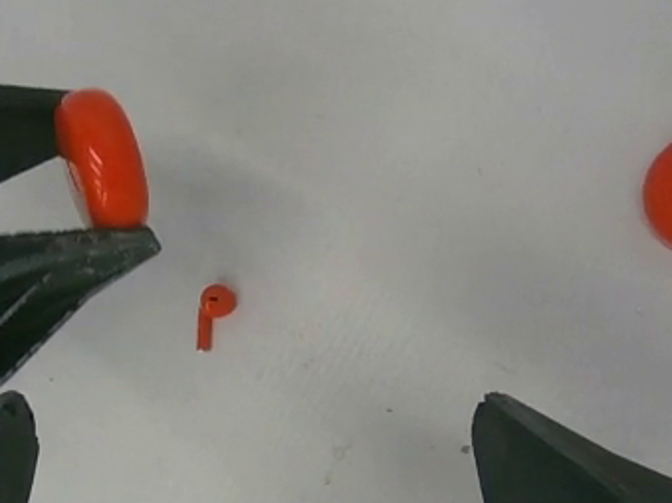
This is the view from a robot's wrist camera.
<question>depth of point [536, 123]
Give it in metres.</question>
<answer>That's 0.338 m.</answer>
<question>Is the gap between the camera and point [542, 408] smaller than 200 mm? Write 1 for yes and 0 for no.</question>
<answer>0</answer>
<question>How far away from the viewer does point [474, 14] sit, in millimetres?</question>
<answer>Its depth is about 358 mm.</answer>
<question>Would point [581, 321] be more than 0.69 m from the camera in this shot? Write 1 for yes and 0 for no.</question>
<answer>0</answer>
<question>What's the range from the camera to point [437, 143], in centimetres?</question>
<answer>Its depth is about 35.0 cm.</answer>
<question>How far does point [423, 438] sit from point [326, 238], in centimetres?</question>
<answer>About 10.0 cm.</answer>
